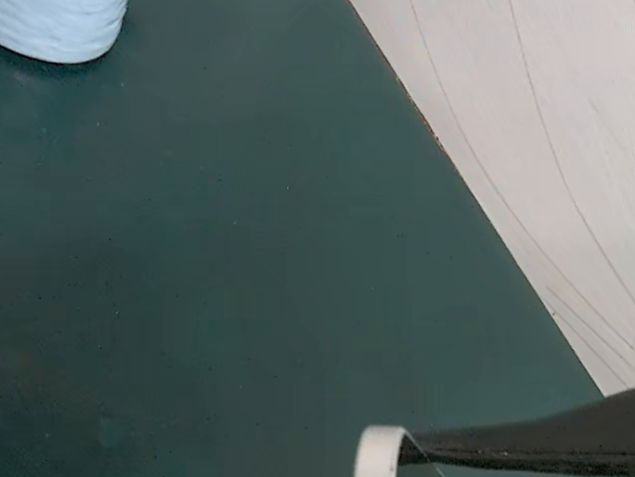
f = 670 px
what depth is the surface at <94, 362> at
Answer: about 12.6 in
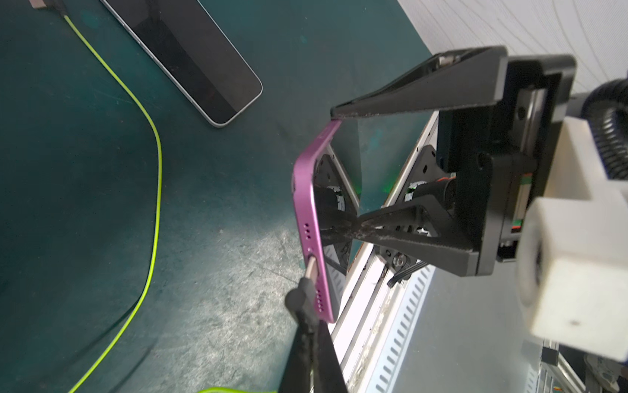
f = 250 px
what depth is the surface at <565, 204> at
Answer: about 3.1 in
